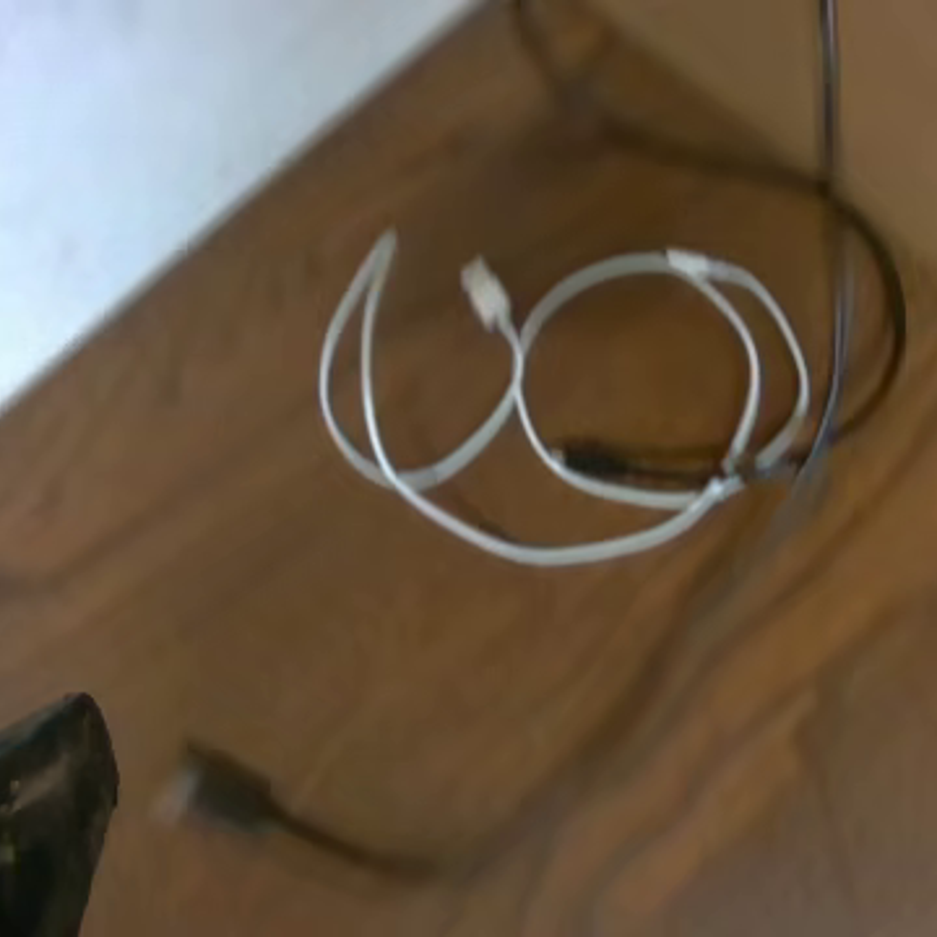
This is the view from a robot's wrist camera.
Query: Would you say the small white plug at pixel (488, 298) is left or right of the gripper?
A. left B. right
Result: A
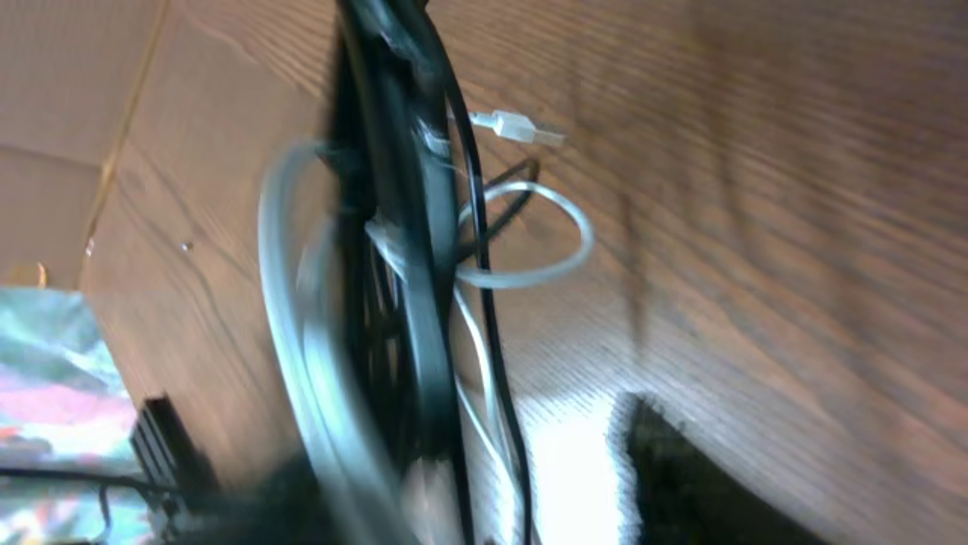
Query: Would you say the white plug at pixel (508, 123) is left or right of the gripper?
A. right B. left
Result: A
